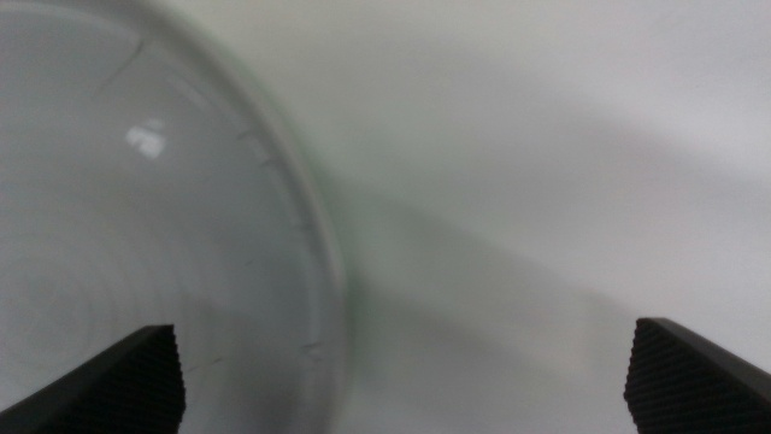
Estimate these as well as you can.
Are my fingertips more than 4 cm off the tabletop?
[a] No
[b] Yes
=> [a]
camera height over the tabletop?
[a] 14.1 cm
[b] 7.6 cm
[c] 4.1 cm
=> [a]
